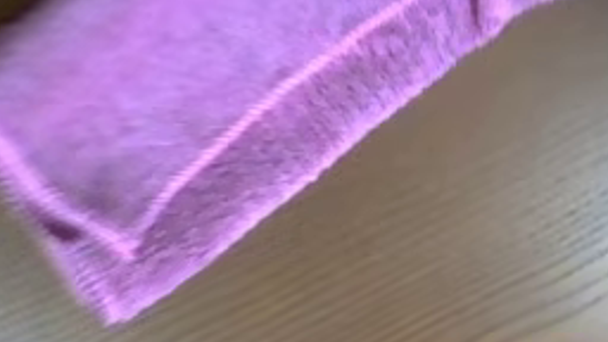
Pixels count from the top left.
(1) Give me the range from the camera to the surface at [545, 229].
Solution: Looks like 0.347 meters.
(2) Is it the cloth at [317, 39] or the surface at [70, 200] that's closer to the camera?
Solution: The nearer one is the surface at [70, 200].
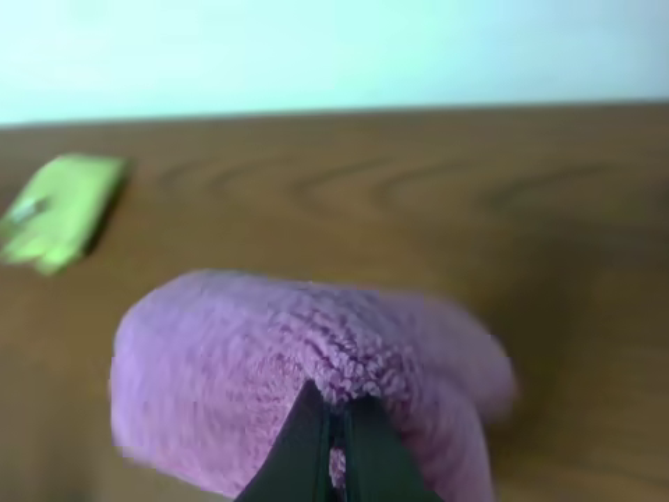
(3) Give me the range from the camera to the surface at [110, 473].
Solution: Looks like 0.423 meters.
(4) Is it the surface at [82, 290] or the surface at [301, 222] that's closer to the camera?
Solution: The nearer one is the surface at [301, 222].
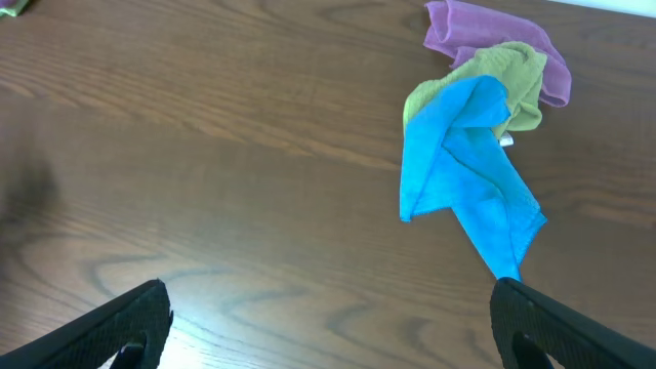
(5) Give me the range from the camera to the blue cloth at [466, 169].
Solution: Looks like 0.423 meters.
